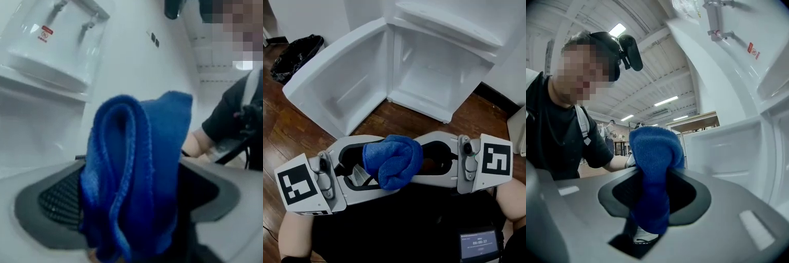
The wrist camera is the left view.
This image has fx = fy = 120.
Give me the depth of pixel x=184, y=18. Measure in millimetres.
1874 millimetres
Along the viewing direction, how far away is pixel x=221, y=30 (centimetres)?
190.3 centimetres
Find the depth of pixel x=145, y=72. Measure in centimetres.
116.4 centimetres
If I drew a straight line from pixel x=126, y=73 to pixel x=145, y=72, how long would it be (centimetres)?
33.5 centimetres
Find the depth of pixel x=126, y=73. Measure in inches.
36.5 inches
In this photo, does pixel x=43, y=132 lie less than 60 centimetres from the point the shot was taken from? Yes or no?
Yes
